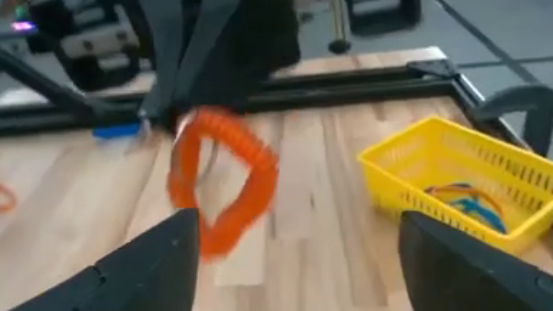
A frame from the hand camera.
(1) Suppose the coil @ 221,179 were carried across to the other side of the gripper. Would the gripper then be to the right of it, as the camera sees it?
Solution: no
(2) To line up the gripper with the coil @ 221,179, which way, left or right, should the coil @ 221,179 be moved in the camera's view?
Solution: right
